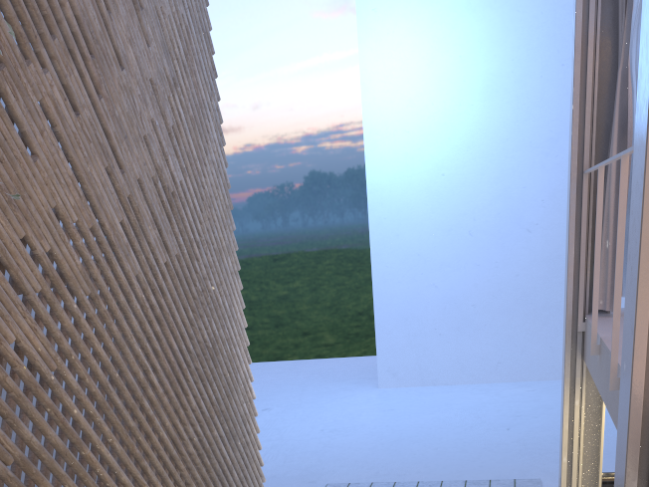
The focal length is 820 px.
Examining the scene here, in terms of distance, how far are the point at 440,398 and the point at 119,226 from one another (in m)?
6.16

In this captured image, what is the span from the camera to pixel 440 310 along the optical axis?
957 cm

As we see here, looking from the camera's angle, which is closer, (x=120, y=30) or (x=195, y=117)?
(x=120, y=30)

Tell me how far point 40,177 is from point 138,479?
41.9 inches

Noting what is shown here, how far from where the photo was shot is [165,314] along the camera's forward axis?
12.1 ft

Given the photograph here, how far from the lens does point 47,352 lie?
2.43m

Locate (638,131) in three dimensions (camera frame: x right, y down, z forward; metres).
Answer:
(0.51, -0.17, 1.52)

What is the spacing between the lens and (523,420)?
24.7ft

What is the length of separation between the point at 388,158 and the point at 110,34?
247 inches

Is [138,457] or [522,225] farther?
[522,225]

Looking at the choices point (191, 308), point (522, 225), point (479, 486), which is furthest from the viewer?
point (522, 225)

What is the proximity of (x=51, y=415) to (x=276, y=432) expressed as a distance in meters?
5.66

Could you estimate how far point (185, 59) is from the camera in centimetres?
463

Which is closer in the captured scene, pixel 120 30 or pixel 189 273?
pixel 120 30

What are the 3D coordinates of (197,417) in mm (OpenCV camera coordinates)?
(-614, 785, 3979)

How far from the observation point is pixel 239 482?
4.62 meters

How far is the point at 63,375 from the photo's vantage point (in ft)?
8.31

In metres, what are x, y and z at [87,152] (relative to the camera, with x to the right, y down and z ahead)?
(-0.78, -0.27, 3.06)

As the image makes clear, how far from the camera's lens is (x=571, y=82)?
3326 mm

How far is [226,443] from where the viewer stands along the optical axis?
4447 mm

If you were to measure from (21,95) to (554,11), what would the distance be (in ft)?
24.6

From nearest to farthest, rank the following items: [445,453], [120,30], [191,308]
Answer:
[120,30], [191,308], [445,453]

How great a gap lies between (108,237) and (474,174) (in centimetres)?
676
